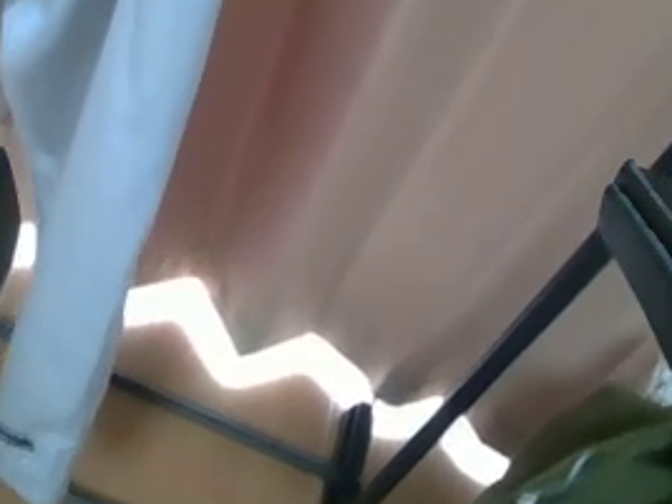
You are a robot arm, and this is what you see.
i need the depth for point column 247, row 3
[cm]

~68.5cm

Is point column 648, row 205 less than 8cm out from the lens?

no

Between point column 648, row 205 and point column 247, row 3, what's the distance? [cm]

~58.8cm

